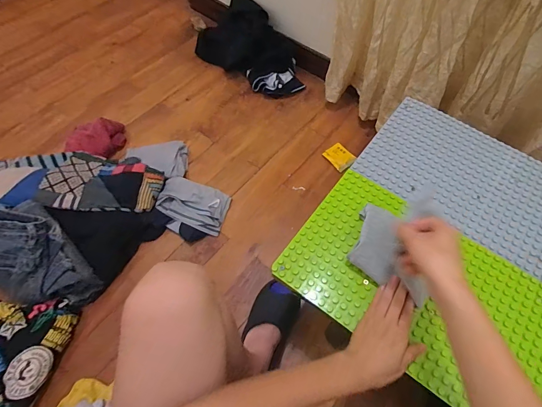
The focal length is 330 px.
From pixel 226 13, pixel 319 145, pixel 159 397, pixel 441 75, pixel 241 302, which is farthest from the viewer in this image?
pixel 226 13

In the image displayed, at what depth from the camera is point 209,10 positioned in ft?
4.04

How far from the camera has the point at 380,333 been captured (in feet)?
1.53

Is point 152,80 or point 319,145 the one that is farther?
point 152,80

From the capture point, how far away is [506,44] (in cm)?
59.5

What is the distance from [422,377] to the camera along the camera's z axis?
1.541ft

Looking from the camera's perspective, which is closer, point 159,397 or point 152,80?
point 159,397

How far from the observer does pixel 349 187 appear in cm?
62.5

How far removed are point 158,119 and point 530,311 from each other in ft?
3.63

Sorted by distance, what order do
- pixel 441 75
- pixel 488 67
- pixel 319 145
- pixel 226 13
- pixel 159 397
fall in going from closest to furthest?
pixel 159 397 < pixel 488 67 < pixel 441 75 < pixel 319 145 < pixel 226 13

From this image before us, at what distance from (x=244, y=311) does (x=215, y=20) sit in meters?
1.02

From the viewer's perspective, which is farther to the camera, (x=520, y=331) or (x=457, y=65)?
(x=457, y=65)

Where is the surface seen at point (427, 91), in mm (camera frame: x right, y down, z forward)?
(404, -288, 781)

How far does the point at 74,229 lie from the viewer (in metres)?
0.85

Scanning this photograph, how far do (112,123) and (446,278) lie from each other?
106.9cm

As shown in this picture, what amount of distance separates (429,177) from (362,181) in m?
0.14

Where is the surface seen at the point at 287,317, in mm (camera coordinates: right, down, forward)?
(45, 266, 800)

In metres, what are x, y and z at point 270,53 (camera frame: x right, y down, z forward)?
(0.005, -0.539, 1.165)

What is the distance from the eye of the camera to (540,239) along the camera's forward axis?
21.26 inches

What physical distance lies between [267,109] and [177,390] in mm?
920

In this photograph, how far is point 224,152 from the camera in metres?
1.06

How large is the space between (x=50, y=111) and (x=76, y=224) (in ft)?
1.86

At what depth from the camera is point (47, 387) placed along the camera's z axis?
0.82 m
